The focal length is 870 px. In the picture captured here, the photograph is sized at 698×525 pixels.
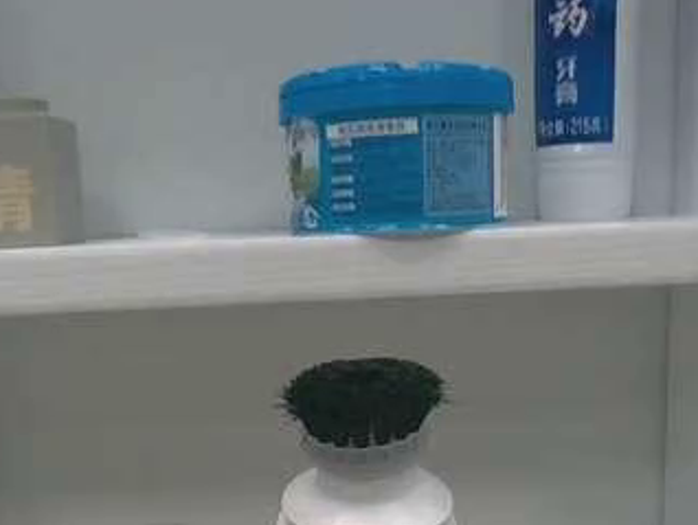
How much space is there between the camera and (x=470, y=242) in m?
0.24

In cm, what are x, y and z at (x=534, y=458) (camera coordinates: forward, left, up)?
(33.4, -7.2, -7.6)

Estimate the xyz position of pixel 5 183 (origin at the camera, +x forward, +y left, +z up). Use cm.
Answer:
(26.1, 10.4, 2.4)

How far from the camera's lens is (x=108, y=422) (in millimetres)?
317

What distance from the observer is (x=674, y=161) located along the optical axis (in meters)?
0.31

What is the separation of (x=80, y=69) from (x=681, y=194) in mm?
216

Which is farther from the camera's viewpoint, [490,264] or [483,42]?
[483,42]

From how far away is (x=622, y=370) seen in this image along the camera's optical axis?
1.101ft

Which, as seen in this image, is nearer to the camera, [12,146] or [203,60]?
[12,146]

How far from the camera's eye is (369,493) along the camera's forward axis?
174 mm

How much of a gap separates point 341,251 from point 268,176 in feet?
0.28

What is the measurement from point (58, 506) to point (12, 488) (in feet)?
0.06

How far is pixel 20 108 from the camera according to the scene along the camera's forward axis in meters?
0.28

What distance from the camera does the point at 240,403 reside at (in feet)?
1.05

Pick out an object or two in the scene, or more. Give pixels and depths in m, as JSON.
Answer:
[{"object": "round blue tub", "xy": [400, 150], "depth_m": 0.234}, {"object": "blue-and-white tube", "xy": [578, 20], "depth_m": 0.298}, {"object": "small grey-green jar", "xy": [12, 170], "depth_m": 0.263}]

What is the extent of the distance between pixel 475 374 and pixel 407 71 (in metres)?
0.14

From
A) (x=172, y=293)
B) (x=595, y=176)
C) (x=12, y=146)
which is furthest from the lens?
(x=595, y=176)

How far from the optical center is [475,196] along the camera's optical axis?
9.62 inches
